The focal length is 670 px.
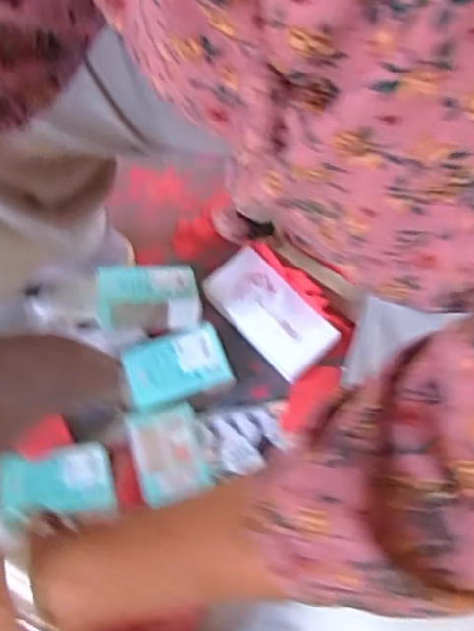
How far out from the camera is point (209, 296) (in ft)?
2.540

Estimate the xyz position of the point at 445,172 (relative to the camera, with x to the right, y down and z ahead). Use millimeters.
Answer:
(62, -42, 201)

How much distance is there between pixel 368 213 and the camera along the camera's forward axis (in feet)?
0.792

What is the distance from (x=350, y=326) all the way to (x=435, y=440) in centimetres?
52.0

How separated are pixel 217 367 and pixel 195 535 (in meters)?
0.497

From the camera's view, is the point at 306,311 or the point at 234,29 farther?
the point at 306,311

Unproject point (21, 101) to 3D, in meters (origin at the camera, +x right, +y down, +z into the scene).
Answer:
(-0.113, -0.112, 0.365)

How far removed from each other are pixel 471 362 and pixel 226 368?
1.820 ft

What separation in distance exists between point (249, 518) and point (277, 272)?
529 millimetres

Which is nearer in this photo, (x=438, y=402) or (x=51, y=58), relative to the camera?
(x=438, y=402)

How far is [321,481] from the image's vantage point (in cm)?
23.3

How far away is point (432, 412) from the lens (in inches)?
9.69

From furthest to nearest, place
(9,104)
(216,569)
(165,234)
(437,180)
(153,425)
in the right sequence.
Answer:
(165,234)
(153,425)
(9,104)
(216,569)
(437,180)

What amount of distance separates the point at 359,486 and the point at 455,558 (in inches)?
1.72

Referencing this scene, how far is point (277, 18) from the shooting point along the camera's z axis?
0.194 m

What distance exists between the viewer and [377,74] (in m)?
0.178

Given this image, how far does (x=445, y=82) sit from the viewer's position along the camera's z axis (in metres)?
0.171

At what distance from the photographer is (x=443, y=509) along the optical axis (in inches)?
8.96

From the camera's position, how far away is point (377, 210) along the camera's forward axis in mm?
236

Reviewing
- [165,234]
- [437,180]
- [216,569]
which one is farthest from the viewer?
[165,234]

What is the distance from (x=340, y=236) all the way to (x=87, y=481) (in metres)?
0.519

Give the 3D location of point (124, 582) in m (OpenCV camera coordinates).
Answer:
(-0.042, 0.101, 0.247)

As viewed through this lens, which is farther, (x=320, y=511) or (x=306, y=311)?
(x=306, y=311)
